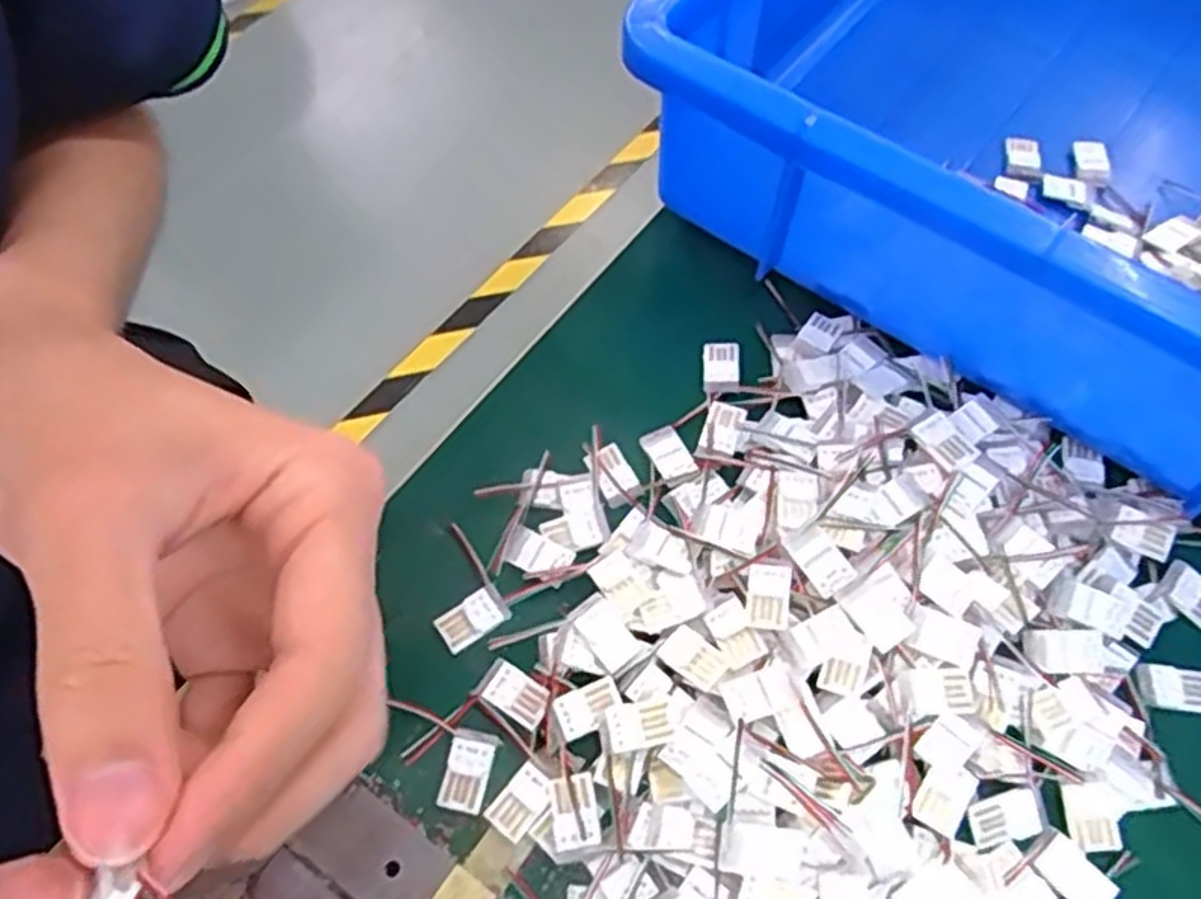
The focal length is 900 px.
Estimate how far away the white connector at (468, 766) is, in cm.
23.5
